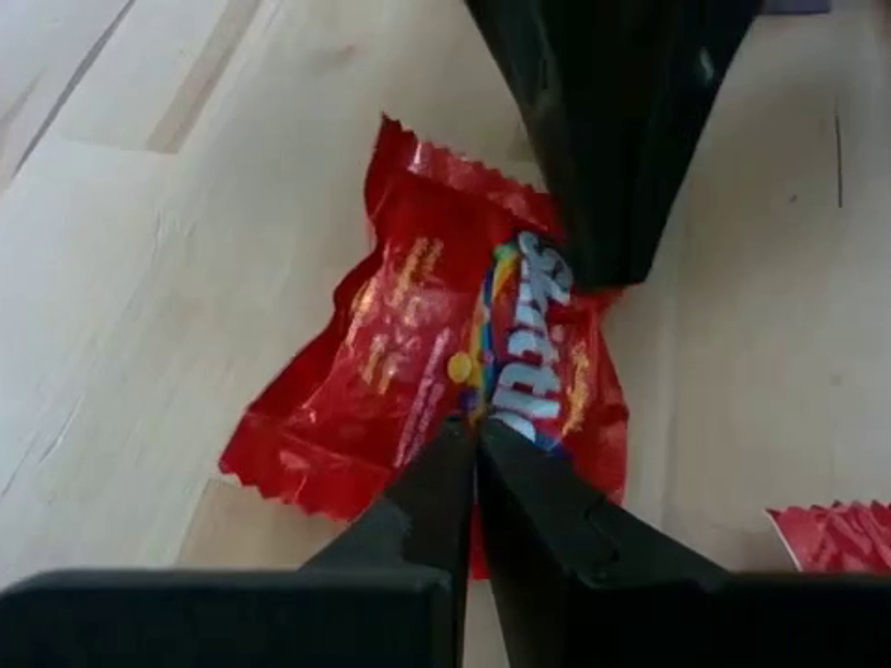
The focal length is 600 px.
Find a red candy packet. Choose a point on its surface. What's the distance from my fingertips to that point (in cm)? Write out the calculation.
Where the fingertips would meet: pixel (474, 444), depth: about 11.0 cm
Red candy packet: pixel (461, 334), depth: about 11.5 cm
Ahead = object depth - fingertip depth = 11.5 - 11.0 = 0.5 cm
Right of the fingertips: about -0.2 cm
Down from the fingertips: about -2.0 cm
Distance = sqrt(ahead^2 + right^2 + down^2) = sqrt(0.5^2 + (-0.2)^2 + (-2.0)^2) = 2.1 cm
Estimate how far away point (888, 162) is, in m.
0.143
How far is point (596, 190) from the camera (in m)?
0.113
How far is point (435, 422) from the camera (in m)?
0.111
